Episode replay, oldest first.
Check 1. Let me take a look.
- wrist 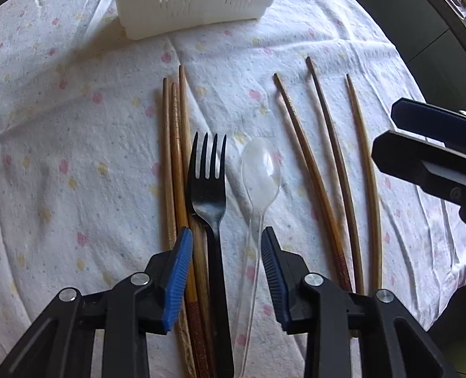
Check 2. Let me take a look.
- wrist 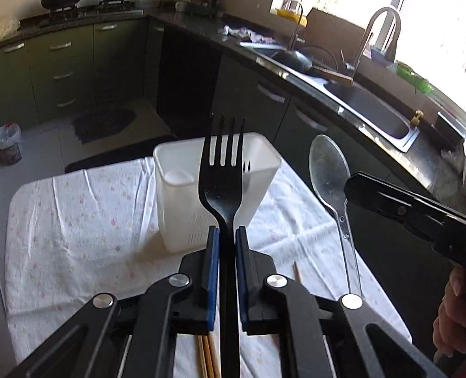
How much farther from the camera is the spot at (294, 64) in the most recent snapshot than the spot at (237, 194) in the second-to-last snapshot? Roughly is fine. 29 inches
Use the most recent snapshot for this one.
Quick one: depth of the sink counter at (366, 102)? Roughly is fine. About 36 inches
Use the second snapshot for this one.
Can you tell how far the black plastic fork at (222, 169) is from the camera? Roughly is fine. About 6 inches
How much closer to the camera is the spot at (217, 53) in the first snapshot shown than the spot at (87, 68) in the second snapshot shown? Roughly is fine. 44 inches
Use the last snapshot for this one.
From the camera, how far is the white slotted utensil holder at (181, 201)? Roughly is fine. About 10 inches
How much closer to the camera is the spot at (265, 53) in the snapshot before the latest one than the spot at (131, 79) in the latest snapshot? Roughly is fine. 56 inches
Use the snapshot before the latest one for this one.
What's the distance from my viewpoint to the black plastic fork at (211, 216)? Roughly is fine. About 6 inches
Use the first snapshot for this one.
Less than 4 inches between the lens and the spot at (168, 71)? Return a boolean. False
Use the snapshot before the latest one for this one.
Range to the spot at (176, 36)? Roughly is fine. About 7 inches
